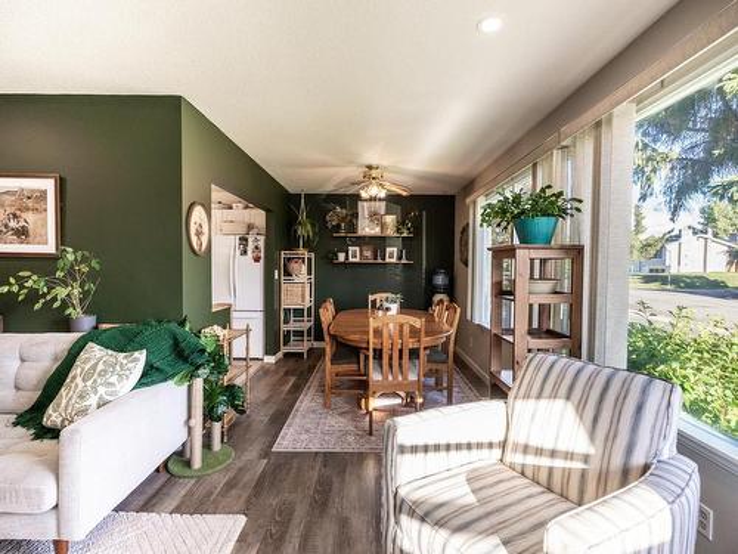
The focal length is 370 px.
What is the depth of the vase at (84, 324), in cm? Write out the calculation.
Opposite edges: (69, 323), (96, 323)
Actual size ~ 18.2 cm
Size in pixels = 96 - 69 = 27 px
Distance from the camera = focal length * actual size / size in pixels = 370 * 18.2 / 27 = 249.4 cm
